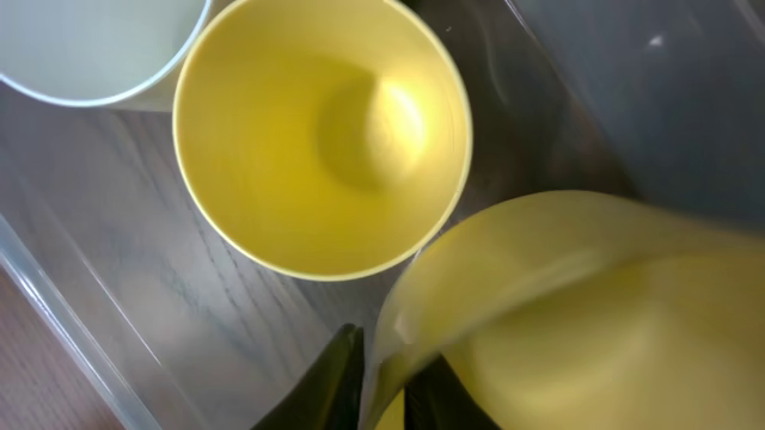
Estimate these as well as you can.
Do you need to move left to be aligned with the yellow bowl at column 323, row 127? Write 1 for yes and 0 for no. 1
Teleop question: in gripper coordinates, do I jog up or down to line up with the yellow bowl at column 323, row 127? up
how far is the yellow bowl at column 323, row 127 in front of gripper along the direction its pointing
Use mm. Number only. 103
